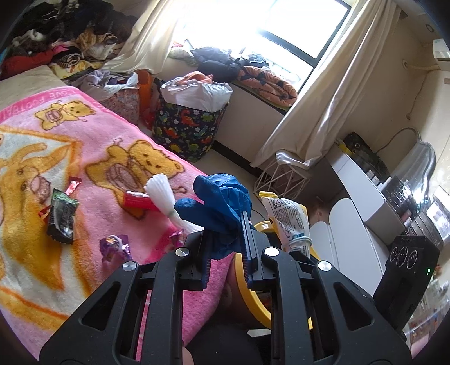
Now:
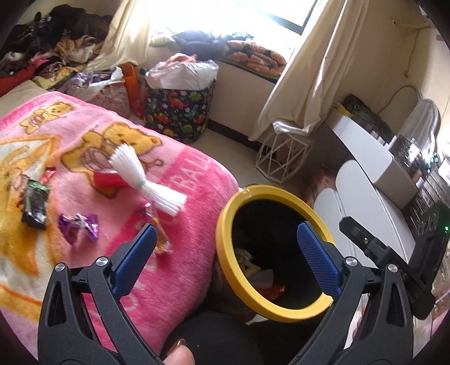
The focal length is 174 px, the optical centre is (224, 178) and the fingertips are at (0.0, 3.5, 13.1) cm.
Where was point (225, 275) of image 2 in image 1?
[245, 300]
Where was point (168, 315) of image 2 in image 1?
[191, 327]
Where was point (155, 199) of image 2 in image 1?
[186, 228]
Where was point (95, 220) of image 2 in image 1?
[126, 241]
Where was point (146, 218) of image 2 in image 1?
[177, 244]
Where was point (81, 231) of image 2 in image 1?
[117, 252]
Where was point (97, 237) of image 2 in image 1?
[130, 257]
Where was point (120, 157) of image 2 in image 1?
[156, 185]
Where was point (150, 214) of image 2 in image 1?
[181, 241]
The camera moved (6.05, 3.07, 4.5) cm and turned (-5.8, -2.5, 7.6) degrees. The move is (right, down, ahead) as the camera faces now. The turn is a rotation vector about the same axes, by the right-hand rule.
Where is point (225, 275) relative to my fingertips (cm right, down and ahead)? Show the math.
Match in image 1: (245, 300)
Lens distortion: too large to triangulate
Depth by eye: about 19.9 cm
Right of the camera: about 0.1 cm
Down from the camera: about 12.5 cm
From the fingertips = (right, down, depth) - fingertips = (0.1, 12.5, 19.9) - (0.0, 3.5, 13.1) = (0.1, 9.0, 6.8) cm
Would the fingertips close on that exact spot? no
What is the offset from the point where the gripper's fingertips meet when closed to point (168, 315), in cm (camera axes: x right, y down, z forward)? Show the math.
Match in image 1: (191, 327)
Lens distortion: too large to triangulate
Depth by eye: about 16.3 cm
Right of the camera: about -7.3 cm
Down from the camera: about 17.7 cm
From the fingertips = (right, down, depth) - fingertips = (-7.3, 17.7, 16.3) - (0.0, 3.5, 13.1) = (-7.3, 14.2, 3.2) cm
Would the fingertips close on that exact spot? no
